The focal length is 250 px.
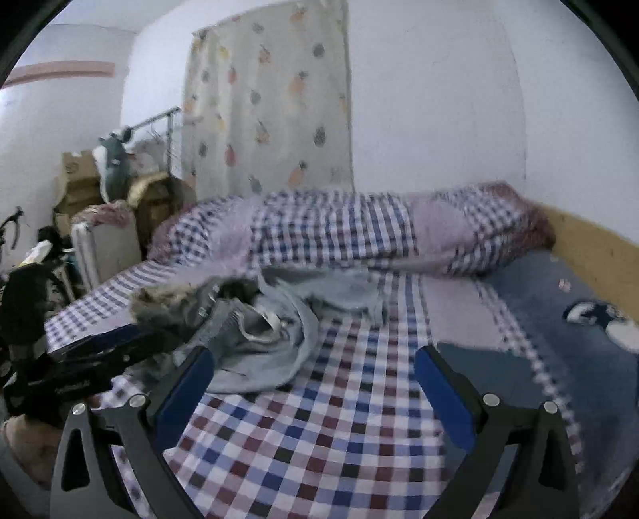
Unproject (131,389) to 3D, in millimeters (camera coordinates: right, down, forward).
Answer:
(-372, 229, 354)

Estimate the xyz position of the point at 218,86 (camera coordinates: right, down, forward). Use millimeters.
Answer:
(-616, -1216, 1125)

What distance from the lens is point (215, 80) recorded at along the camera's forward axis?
1105mm

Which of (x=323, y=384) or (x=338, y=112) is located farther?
(x=338, y=112)

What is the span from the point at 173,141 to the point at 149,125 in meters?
0.286

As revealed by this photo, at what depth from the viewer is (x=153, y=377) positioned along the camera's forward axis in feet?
1.251

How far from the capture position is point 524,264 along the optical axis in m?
0.606

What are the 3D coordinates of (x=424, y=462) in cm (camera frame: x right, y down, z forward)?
(15.6, 26.6, 25.0)

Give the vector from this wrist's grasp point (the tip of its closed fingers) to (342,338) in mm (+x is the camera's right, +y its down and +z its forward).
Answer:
(58, 100, 402)

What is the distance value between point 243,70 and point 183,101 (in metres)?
0.483

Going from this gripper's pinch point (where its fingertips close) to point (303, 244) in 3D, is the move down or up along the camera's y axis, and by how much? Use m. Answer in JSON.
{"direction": "up", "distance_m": 0.158}

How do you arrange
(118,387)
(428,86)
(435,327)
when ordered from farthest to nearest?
1. (428,86)
2. (435,327)
3. (118,387)

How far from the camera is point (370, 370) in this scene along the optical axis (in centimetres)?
44.4

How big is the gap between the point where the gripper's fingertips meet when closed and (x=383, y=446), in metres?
0.288

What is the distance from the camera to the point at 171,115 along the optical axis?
123.2 cm

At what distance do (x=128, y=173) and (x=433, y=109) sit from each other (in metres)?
2.020

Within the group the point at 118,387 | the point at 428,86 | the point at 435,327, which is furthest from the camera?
the point at 428,86

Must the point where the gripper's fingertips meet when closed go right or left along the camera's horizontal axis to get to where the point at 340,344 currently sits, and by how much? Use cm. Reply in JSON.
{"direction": "right", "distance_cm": 5.2}

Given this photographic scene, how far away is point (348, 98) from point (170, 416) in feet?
4.733

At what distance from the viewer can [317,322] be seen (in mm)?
525

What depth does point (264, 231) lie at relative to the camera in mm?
930

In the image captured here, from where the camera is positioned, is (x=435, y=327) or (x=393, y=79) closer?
(x=435, y=327)

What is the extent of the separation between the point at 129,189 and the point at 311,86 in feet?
4.309

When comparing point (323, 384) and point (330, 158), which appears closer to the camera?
point (323, 384)

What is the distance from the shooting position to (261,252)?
37.76 inches

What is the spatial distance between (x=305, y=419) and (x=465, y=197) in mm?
902

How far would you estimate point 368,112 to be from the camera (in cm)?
108.0
